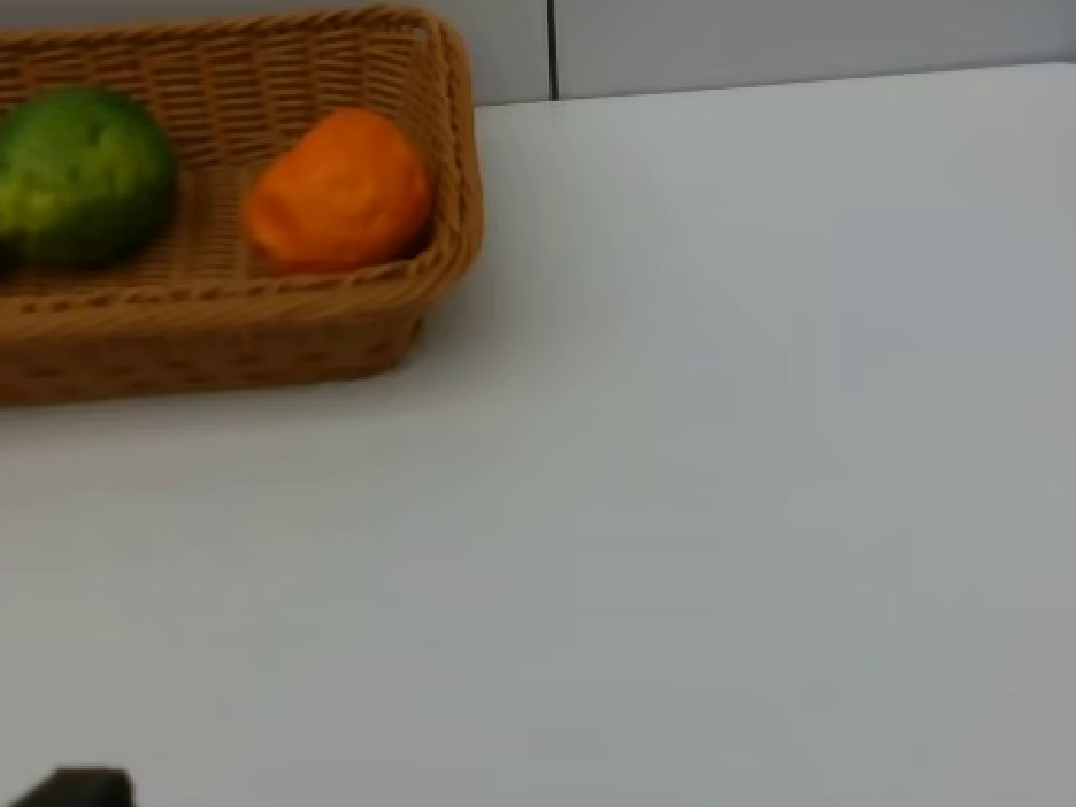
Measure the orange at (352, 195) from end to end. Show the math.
Actual span ≈ 7.2 cm
Endpoints: (275, 265), (412, 142)
Apparent span = √((412 - 275)² + (265 - 142)²) = 184 px
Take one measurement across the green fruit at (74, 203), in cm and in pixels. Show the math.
Actual span ≈ 7.1 cm
Endpoints: (74, 88), (74, 265)
Apparent span = 265 - 88 = 177 px
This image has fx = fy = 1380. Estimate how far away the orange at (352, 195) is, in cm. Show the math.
Distance = focal length · actual span / apparent span = 1380 · 7.2 / 184 = 54.0 cm
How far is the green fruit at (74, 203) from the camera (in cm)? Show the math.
Distance = focal length · actual span / apparent span = 1380 · 7.1 / 177 = 55.4 cm
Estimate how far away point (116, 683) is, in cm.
45.8
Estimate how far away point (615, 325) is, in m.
0.579
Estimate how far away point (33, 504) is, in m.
0.515
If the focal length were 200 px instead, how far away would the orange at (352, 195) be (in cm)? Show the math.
Distance = focal length · actual span / apparent span = 200 · 7.2 / 184 = 7.8 cm
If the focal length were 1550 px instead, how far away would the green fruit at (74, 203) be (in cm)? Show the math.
Distance = focal length · actual span / apparent span = 1550 · 7.1 / 177 = 62.2 cm
